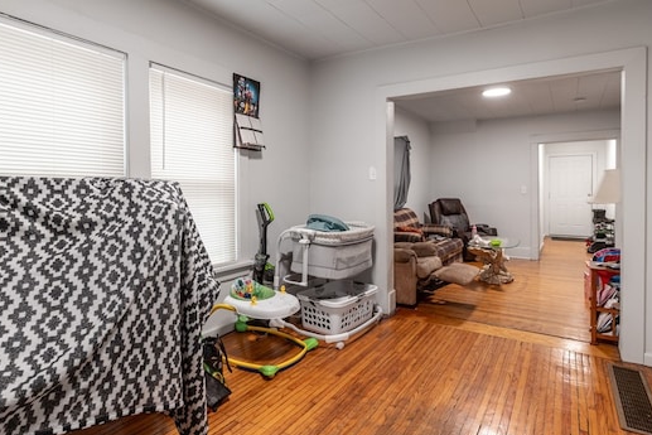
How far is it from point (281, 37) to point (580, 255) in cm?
631

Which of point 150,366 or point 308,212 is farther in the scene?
point 308,212

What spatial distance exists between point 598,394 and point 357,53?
3.12 m

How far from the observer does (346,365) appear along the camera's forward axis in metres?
2.49

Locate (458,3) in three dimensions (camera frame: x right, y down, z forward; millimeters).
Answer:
(911, -1470, 2441)

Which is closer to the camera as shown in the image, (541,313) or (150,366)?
(150,366)

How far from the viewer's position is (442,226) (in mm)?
5821

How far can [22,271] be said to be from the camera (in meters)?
1.04

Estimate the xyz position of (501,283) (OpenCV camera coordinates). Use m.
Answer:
(2.19, 0.81, 4.49)

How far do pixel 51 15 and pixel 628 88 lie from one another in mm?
3418

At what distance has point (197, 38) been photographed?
2.67 metres

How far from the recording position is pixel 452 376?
229 cm

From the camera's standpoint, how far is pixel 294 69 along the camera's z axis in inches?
138

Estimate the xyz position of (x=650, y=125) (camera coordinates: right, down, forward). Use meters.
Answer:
(2.09, -0.59, 2.25)

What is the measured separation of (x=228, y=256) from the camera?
9.96ft

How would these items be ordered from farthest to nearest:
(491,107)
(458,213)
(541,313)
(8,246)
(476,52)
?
(458,213) > (491,107) > (541,313) > (476,52) > (8,246)

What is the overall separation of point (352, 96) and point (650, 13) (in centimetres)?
220

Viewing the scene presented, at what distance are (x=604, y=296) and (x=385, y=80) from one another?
250 centimetres

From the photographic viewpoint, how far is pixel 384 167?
129 inches

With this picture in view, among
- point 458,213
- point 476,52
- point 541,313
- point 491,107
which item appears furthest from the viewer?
point 458,213

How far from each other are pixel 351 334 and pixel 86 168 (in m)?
2.08

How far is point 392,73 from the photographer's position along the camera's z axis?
3211 millimetres

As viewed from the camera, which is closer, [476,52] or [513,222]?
[476,52]
